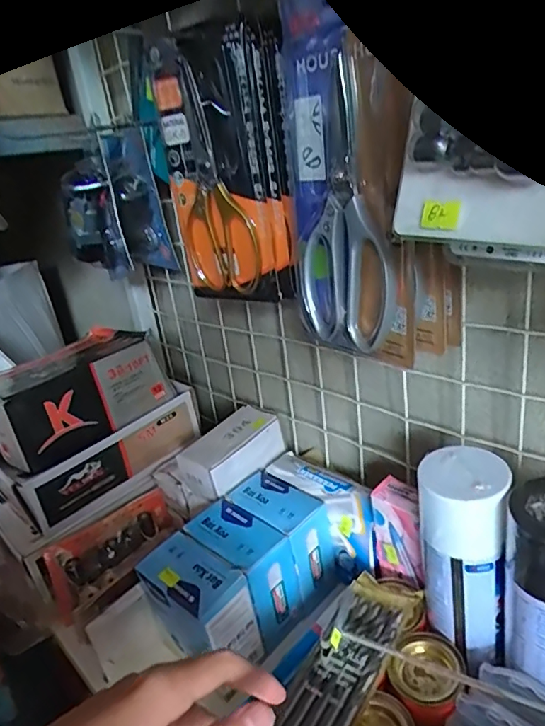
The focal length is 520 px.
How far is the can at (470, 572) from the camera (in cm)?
39.7
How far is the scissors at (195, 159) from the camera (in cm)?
47.4
